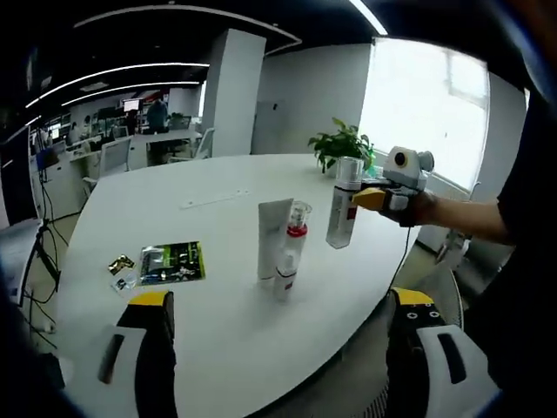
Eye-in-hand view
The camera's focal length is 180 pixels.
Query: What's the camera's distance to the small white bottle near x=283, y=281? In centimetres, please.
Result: 28.4 centimetres
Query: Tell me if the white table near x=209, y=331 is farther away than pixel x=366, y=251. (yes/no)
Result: no
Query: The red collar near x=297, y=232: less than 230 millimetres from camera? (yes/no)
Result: no
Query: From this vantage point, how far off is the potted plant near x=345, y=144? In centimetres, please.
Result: 96.7 centimetres
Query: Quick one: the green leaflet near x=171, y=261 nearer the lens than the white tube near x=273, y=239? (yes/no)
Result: no
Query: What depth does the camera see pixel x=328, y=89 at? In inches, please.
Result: 97.7 inches
